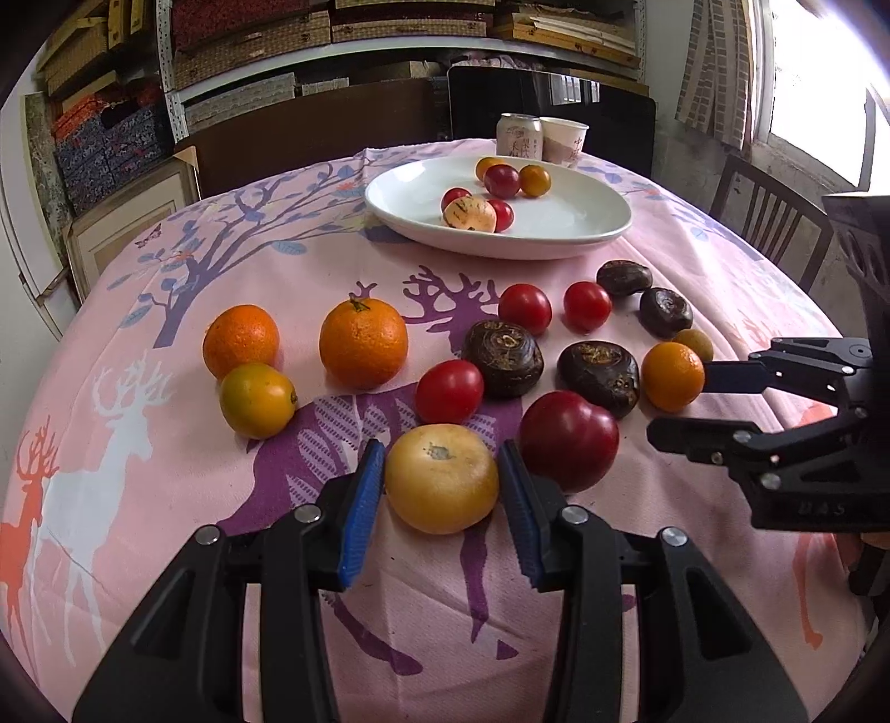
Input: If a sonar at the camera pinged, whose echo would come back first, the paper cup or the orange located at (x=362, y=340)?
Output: The orange.
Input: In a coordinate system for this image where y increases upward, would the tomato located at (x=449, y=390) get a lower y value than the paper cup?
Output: Yes.
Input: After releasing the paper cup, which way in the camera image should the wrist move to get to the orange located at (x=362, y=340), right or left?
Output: Left.
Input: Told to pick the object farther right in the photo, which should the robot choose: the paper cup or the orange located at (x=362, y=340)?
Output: The paper cup.
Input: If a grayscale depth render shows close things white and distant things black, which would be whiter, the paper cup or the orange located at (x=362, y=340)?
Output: The orange.
